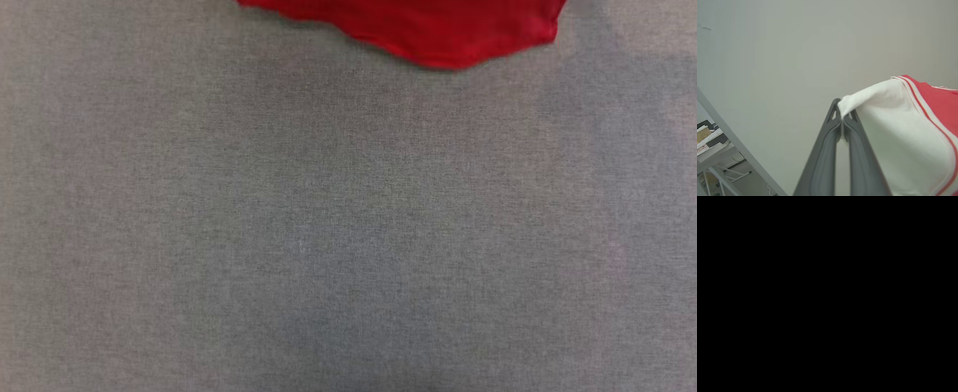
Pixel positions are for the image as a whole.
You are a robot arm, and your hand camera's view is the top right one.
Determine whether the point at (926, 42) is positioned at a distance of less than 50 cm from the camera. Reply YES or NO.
YES
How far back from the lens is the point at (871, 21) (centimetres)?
32.9 cm
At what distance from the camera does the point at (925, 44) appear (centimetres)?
34.1 cm
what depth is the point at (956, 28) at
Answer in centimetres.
33.1 cm
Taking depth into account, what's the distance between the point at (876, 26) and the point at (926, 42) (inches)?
5.8 in
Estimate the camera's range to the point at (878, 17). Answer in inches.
12.9 in
